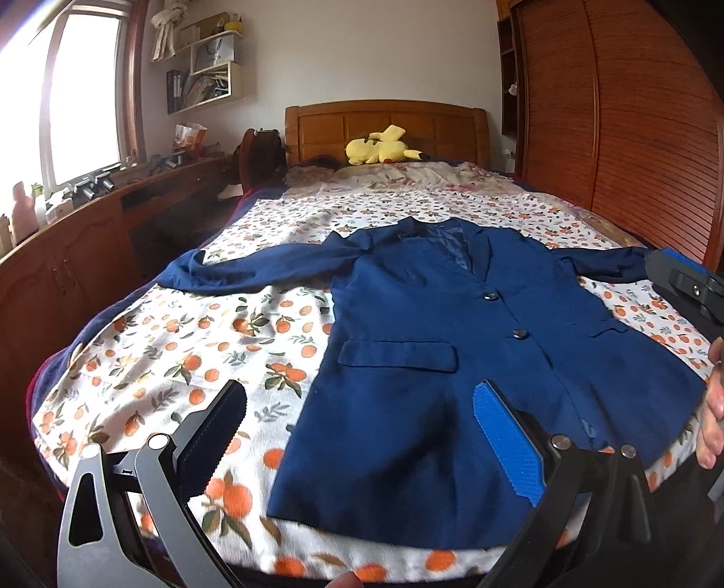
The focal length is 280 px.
1. am i right that the orange-print sheet at (190, 344) is further from camera than point (491, 509)
yes
2. Work out whether point (338, 94) or point (237, 227) is the more distant one.
point (338, 94)
3. Taking the navy blue blazer at (444, 344) as the closer one, how much farther is point (426, 197)? A rough figure will do.
69 centimetres
4. Locate the wooden headboard with one point.
(382, 123)
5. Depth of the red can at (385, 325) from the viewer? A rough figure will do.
The camera can't see the red can from here.
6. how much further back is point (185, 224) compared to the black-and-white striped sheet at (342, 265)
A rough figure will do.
This image doesn't seem to have a black-and-white striped sheet in it.
